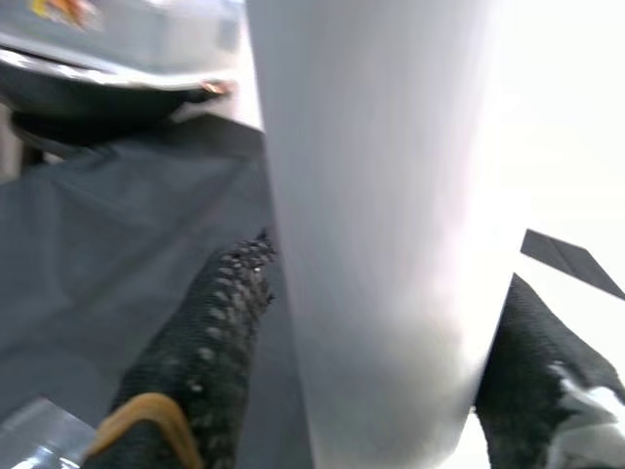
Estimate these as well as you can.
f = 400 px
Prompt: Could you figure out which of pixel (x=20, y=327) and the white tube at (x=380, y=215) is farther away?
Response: It would be pixel (x=20, y=327).

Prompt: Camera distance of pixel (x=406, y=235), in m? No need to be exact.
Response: About 0.05 m from the camera.

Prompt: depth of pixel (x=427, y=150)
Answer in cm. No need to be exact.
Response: Close to 5 cm.

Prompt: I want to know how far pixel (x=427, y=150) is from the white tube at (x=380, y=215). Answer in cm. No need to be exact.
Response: Best guess: 1 cm.

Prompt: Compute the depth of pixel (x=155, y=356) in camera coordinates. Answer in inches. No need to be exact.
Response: Estimated at 2 in.

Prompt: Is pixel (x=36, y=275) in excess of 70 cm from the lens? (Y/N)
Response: N

